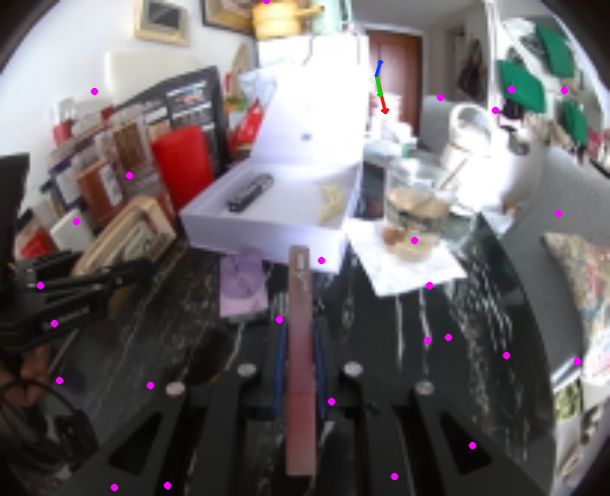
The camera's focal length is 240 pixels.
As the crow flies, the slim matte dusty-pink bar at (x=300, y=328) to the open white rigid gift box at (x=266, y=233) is 17cm.
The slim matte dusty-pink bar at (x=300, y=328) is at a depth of 11cm.
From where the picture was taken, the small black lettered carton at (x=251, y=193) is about 39cm away.
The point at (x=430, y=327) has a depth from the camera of 21cm.
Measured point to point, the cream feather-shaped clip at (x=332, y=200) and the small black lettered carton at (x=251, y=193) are 14cm apart.
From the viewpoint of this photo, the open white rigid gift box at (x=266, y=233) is 27cm away.
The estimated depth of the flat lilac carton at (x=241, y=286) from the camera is 24cm.
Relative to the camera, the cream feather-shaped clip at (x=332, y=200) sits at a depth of 36cm.
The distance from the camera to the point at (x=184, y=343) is 21cm.
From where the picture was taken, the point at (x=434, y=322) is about 21cm away.
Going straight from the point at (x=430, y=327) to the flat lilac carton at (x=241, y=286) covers 20cm.
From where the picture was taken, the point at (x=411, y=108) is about 292cm away.
